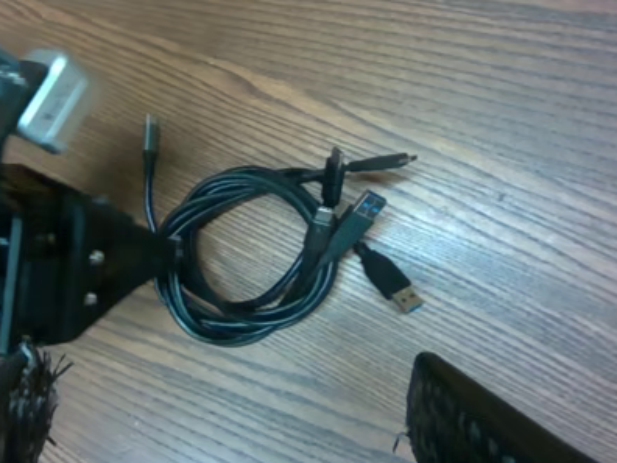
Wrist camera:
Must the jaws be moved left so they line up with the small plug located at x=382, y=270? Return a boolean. false
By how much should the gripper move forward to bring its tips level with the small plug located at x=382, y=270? around 17.8cm
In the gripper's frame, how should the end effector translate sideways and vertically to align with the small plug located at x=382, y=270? right by 8.4cm, down by 9.4cm
